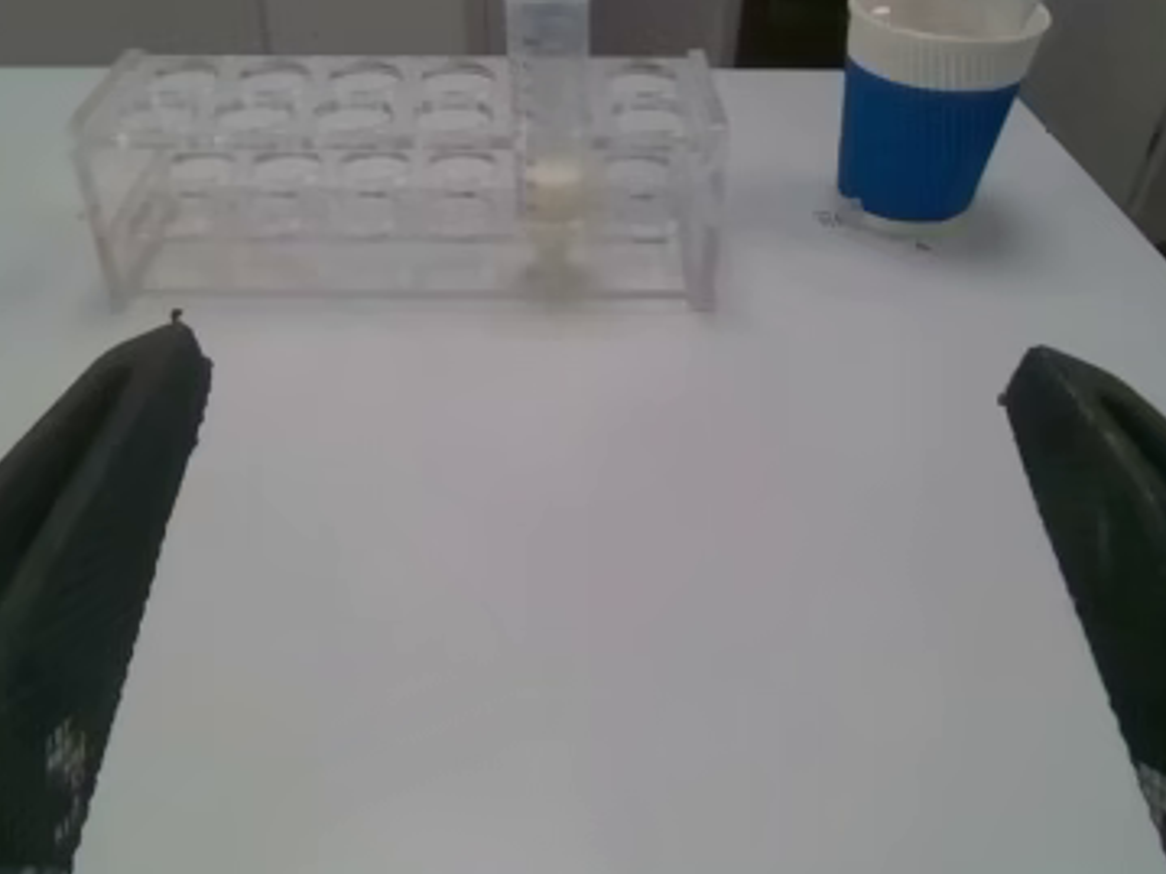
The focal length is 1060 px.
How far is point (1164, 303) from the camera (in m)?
0.42
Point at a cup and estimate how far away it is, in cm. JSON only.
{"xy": [933, 69], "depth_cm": 40.3}
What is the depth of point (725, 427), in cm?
35.9
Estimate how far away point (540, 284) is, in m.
0.42
